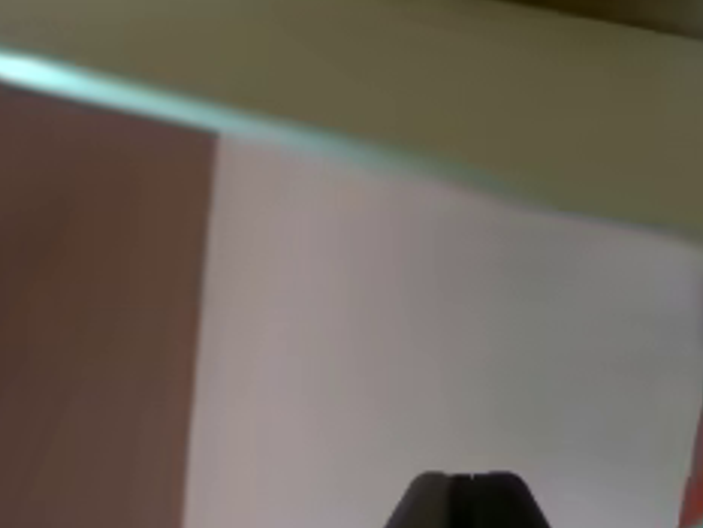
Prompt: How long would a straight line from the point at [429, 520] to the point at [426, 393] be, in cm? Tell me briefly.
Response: approx 10.6 centimetres

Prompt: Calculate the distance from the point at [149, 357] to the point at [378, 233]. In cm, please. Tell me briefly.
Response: ~4.8 centimetres

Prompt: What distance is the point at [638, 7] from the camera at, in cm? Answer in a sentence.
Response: It's 15.1 centimetres away.

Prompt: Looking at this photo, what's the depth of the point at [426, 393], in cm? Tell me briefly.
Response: Approximately 18.8 centimetres.

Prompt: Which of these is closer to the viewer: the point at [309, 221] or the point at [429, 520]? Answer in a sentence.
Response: That would be the point at [429, 520].

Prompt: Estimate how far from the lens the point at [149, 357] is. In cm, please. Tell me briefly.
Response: Close to 18.7 centimetres.

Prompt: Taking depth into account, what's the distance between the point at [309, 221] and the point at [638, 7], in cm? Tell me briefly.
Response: Around 7.2 centimetres.

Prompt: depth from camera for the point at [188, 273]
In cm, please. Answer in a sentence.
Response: The depth is 19.1 centimetres.

